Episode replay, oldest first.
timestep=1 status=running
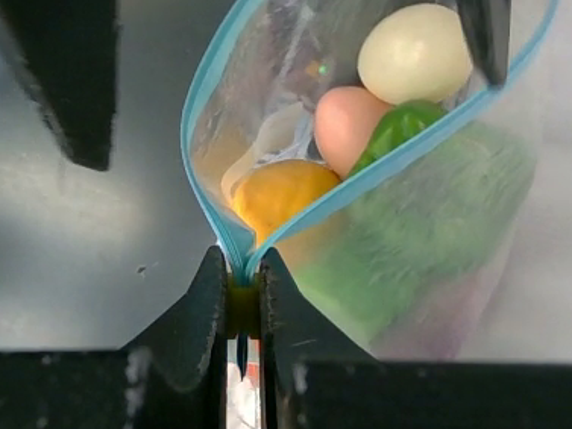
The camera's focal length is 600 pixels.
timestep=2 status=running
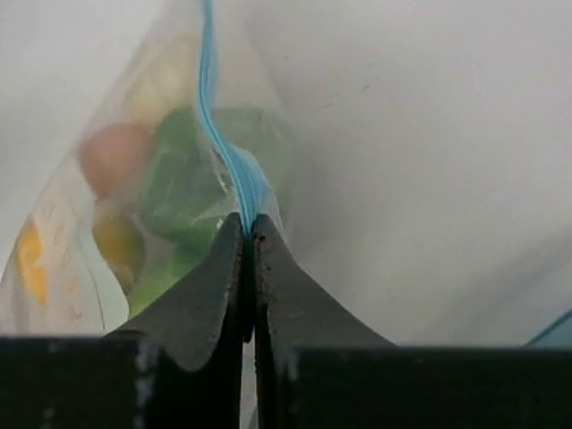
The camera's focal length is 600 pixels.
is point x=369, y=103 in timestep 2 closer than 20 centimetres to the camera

no

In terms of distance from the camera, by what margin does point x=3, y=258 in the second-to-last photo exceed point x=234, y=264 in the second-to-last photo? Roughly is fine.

My estimate is 43 centimetres.

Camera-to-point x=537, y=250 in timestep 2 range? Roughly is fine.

It's 34 centimetres away.

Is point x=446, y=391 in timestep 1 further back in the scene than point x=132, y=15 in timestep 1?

no

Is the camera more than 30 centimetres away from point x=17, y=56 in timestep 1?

no

